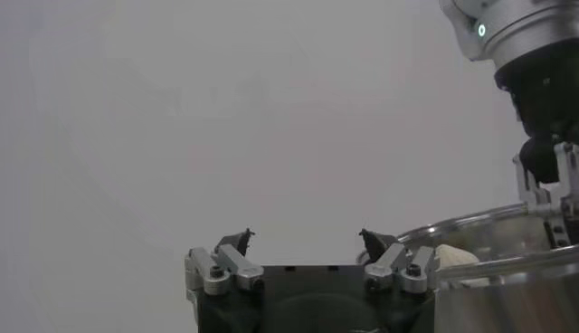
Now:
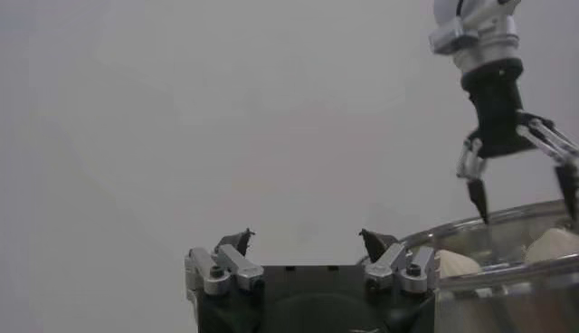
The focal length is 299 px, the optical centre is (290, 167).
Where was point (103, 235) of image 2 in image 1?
[110, 222]
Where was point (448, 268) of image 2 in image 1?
[446, 260]
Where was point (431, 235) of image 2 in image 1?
[432, 230]
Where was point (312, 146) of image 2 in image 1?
[317, 139]
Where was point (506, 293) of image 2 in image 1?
[502, 283]
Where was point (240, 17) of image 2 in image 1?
[248, 10]
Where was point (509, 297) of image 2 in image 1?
[506, 286]
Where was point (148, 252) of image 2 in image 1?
[154, 239]
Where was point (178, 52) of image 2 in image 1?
[186, 43]
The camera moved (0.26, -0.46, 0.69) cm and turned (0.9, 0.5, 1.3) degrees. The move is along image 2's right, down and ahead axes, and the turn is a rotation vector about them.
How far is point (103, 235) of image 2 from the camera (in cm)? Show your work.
Same point in image 1: (110, 222)
Lens distortion: small
Corrected for the turn = (110, 222) rotated by (-0.9, -0.5, -1.3) degrees = (107, 231)
Parallax in x = 107 − 103 = 4 px, too small to triangulate
Depth by eye ≈ 52.5 cm
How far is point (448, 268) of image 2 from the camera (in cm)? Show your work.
Same point in image 1: (446, 260)
Lens distortion: small
Corrected for the turn = (446, 260) rotated by (-0.9, -0.5, -1.3) degrees = (446, 261)
Parallax in y = 261 − 268 = -7 px, too small to triangulate
Depth by eye ≈ 37.2 cm
